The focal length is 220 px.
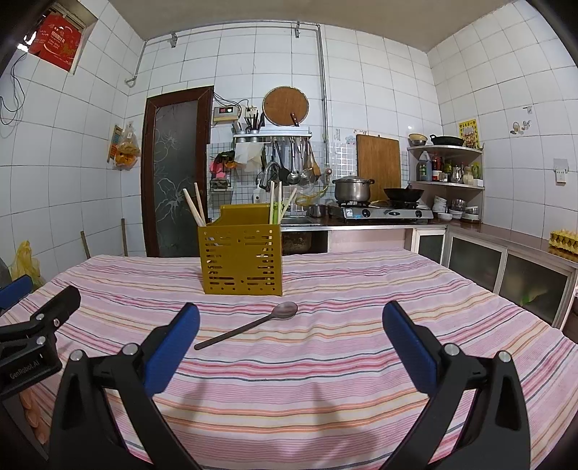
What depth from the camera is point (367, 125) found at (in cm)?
165.4

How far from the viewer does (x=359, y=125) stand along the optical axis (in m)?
1.649

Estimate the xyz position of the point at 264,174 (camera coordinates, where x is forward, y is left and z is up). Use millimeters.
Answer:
(1571, 184, 457)

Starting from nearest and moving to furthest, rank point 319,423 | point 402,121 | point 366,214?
point 319,423
point 366,214
point 402,121

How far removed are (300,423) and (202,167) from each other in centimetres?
176.5

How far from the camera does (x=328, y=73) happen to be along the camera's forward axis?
152.9cm

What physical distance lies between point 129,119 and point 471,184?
302.9 centimetres

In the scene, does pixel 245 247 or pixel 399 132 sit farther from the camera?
pixel 399 132

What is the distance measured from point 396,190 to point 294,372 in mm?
1502

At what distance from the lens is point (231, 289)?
0.392 m

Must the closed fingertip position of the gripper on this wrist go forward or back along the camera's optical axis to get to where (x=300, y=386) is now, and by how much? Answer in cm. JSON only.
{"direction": "forward", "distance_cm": 5.2}

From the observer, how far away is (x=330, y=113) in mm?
1605

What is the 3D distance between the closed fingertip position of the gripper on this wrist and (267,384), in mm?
122

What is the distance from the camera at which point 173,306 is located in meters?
0.330

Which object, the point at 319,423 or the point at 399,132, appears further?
the point at 399,132

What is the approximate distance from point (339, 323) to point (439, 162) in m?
1.941

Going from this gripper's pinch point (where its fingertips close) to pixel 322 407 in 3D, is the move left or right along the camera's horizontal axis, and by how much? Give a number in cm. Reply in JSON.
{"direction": "right", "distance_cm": 2.8}

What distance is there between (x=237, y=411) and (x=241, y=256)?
0.874ft

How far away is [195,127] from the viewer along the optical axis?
153.3 cm

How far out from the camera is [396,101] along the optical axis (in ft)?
5.354

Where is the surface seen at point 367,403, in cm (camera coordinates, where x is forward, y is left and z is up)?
(15.0, -7.0, -14.8)

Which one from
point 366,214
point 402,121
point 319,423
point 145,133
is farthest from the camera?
point 402,121

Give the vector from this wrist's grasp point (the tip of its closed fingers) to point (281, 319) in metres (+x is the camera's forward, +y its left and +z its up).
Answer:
(0.175, 0.012, -0.080)

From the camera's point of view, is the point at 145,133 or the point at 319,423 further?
the point at 145,133

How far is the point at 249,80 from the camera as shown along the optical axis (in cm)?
148.4

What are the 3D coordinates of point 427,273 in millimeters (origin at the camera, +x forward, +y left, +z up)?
(418, -302, -78)

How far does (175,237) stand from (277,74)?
1624mm
